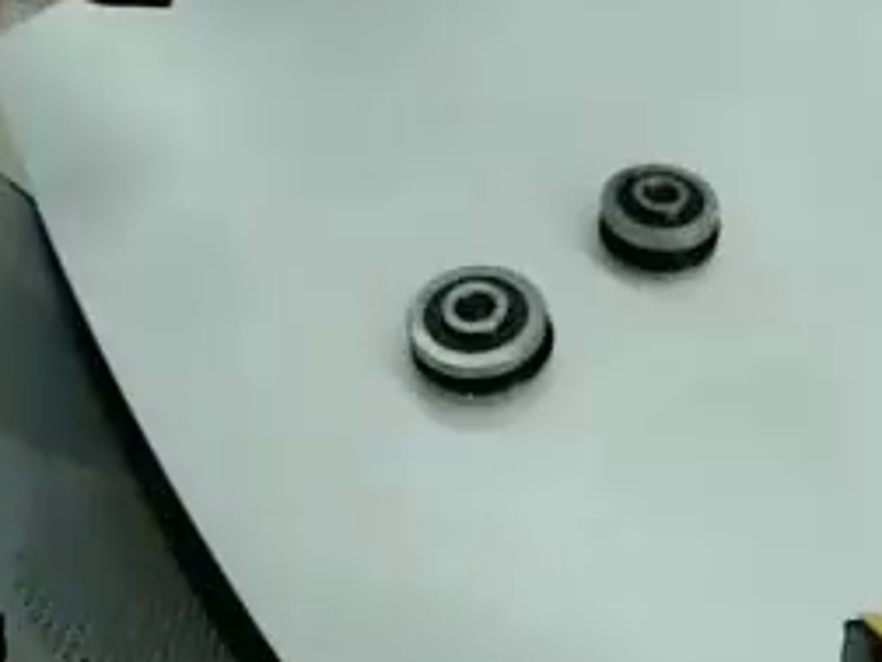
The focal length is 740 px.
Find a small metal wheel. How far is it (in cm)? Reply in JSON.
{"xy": [481, 334], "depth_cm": 20.8}
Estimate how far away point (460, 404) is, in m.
0.215
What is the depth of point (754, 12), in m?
0.372
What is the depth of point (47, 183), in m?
0.335
